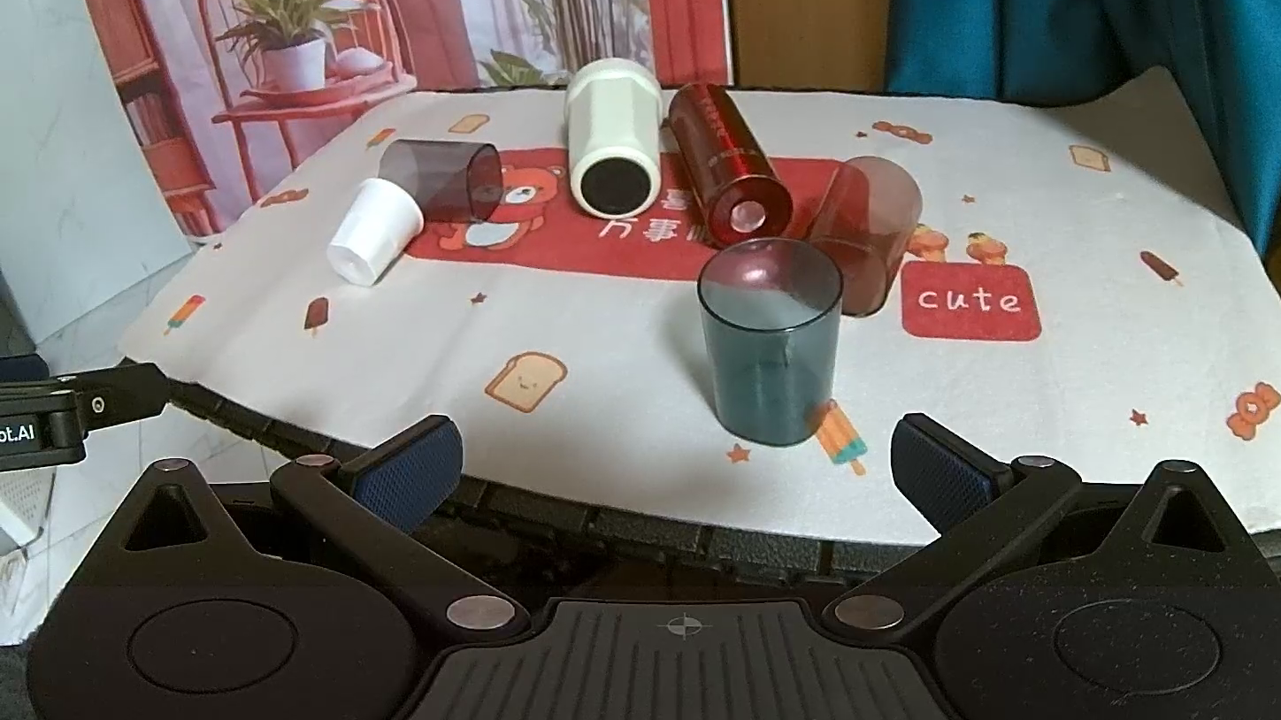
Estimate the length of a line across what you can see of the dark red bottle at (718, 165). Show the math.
Real size ≈ 6.2 cm
Edges: (685, 179), (761, 148)
Apparent size = sqrt((761 - 685)^2 + (179 - 148)^2) = 82 px
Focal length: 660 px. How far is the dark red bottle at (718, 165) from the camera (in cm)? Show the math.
Depth = focal length * real size / apparent size = 660 * 6.2 / 82 = 49.9 cm
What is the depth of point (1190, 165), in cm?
48.6
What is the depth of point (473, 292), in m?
0.463
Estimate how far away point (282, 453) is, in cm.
36.7
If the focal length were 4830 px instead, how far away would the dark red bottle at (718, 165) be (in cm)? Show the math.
Depth = focal length * real size / apparent size = 4830 * 6.2 / 82 = 365.2 cm
